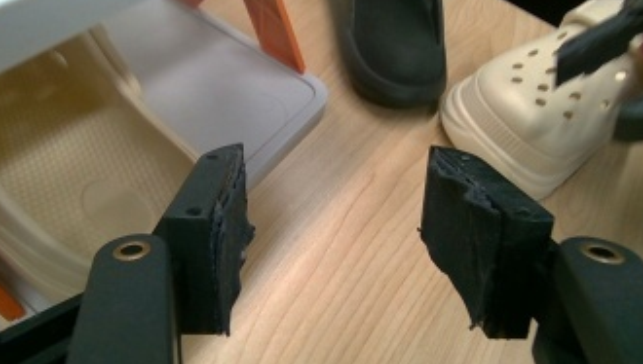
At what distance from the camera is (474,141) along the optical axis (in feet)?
0.969

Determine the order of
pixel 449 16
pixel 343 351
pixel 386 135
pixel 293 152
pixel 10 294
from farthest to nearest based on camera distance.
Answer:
pixel 449 16, pixel 386 135, pixel 293 152, pixel 343 351, pixel 10 294

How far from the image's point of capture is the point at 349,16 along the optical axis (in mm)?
343

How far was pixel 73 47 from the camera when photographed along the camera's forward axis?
0.658 ft

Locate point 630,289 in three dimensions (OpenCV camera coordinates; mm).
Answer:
(44, 15, 63)

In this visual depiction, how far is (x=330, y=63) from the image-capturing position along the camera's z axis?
1.156 feet

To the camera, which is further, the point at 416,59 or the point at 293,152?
the point at 416,59

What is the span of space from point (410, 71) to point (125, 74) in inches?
8.45

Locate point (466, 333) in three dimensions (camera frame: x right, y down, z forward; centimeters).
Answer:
(8.1, 8.6, 24.5)

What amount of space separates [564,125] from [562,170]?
0.034 metres

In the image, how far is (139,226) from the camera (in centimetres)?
18.7

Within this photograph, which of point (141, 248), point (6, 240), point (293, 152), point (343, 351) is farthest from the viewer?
point (293, 152)

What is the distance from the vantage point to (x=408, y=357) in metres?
0.229

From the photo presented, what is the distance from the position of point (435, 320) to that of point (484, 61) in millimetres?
269

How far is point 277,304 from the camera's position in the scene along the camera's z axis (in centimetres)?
22.7

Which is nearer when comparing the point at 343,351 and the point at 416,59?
the point at 343,351

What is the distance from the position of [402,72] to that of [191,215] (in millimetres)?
281

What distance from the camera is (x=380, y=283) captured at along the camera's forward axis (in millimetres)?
250

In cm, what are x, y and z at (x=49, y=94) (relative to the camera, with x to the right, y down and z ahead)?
(-14.9, -4.8, 22.1)

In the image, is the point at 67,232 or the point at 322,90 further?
the point at 322,90

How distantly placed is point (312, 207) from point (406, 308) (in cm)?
8.1

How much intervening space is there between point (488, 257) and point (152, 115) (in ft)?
0.538

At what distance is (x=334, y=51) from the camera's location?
1.188 ft
